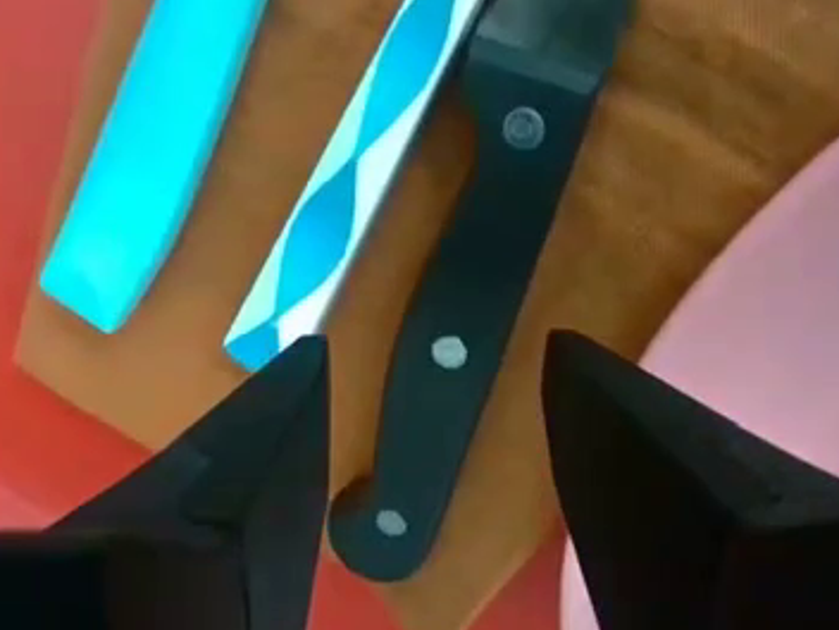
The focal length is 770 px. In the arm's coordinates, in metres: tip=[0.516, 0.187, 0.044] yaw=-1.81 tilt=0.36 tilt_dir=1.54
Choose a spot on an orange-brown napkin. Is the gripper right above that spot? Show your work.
Orange-brown napkin: pixel (775, 15)
Going straight down, the gripper lands at: (465, 302)
Offset right in the image ~ 0.037 m
Offset up in the image ~ 0.046 m
Image right, in the arm's axes = (cos(yaw), sin(yaw)) = (cos(-1.81), sin(-1.81)) = (-0.237, -0.972)
Image up, in the arm's axes = (-sin(yaw), cos(yaw)) = (0.972, -0.237)
Move = offset right * image right + offset up * image up = 0.037 * (-0.237, -0.972) + 0.046 * (0.972, -0.237) = (0.036, -0.047) m
Target = tip + move = (0.516, 0.187) + (0.036, -0.047) = (0.552, 0.140) m
Distance to move = sqrt(0.036**2 + (-0.047)**2) = 0.059 m
Lined up (within 0.02 m)? 0.059 >= 0.02, so no
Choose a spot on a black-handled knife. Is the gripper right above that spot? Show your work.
Black-handled knife: pixel (501, 180)
Going straight down, the gripper lands at: (465, 302)
Offset right in the image ~ 0.004 m
Offset up in the image ~ 0.022 m
Image right, in the arm's axes = (cos(yaw), sin(yaw)) = (cos(-1.81), sin(-1.81)) = (-0.237, -0.972)
Image up, in the arm's axes = (-sin(yaw), cos(yaw)) = (0.972, -0.237)
Move = offset right * image right + offset up * image up = 0.004 * (-0.237, -0.972) + 0.022 * (0.972, -0.237) = (0.020, -0.009) m
Target = tip + move = (0.516, 0.187) + (0.020, -0.009) = (0.536, 0.178) m
Distance to move = sqrt(0.020**2 + (-0.009)**2) = 0.022 m
Lined up (within 0.02 m)? 0.022 >= 0.02, so no
